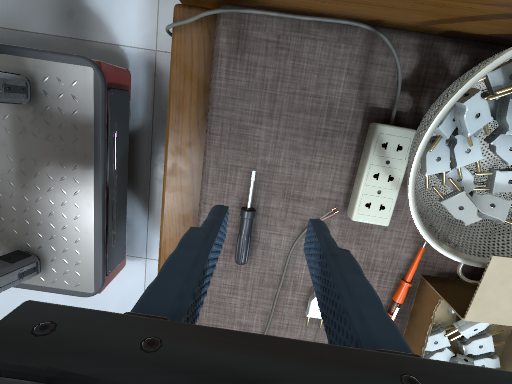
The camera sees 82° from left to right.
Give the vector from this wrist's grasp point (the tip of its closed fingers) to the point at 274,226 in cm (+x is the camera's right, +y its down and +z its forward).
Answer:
(1.7, 2.1, 18.6)

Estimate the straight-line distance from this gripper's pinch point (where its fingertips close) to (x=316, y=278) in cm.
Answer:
5.8

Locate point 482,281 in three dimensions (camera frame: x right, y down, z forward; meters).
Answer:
(0.227, 0.090, 0.297)

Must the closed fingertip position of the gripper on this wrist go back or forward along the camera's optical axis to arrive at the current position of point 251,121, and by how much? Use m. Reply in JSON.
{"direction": "forward", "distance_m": 0.152}

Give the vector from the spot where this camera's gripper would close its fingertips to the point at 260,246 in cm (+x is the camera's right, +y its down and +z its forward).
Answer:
(-0.1, 4.9, 19.4)

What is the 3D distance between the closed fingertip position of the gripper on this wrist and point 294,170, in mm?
179

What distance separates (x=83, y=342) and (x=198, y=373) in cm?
2.6

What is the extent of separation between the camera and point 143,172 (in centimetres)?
81.3

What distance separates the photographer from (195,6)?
36.2cm

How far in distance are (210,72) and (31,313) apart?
1.177ft

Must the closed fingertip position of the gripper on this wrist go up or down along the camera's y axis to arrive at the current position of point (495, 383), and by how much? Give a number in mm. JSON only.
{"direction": "down", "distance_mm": 20}

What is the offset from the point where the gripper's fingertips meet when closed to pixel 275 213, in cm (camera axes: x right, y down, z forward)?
(1.8, 0.3, 18.2)

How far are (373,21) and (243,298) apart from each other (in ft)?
1.262

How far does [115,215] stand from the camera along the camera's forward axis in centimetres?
70.4

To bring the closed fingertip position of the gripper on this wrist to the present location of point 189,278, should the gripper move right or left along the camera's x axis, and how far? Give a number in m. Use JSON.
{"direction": "left", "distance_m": 0.033}

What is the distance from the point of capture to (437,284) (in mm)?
382

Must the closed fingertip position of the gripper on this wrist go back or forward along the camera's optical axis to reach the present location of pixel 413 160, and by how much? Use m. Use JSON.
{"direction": "forward", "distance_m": 0.063}

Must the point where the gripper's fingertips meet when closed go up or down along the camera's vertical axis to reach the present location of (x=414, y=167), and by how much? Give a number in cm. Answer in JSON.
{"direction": "up", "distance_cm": 4.8}

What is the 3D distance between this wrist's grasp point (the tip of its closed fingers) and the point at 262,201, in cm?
17.8

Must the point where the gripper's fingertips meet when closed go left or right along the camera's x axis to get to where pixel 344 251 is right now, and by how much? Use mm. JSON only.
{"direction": "right", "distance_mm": 39}
